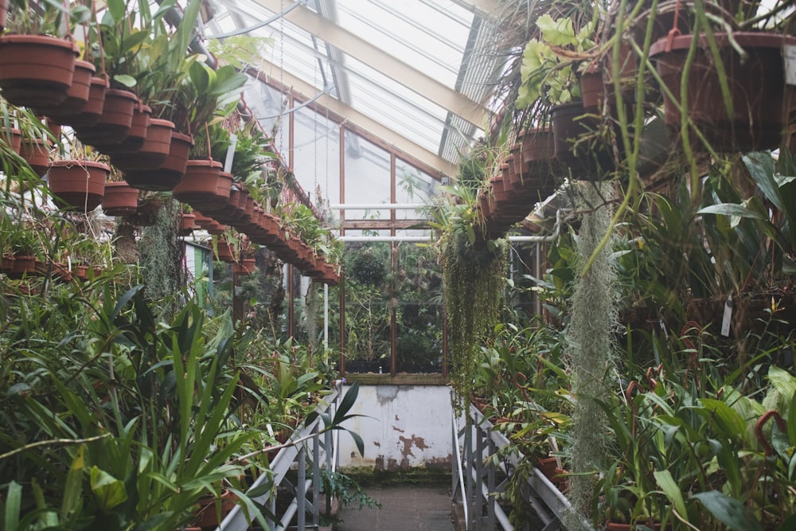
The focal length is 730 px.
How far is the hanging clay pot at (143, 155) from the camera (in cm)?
208.8
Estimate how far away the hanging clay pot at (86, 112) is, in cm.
178.1
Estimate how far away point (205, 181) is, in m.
2.605
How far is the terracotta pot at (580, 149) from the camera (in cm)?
189.0
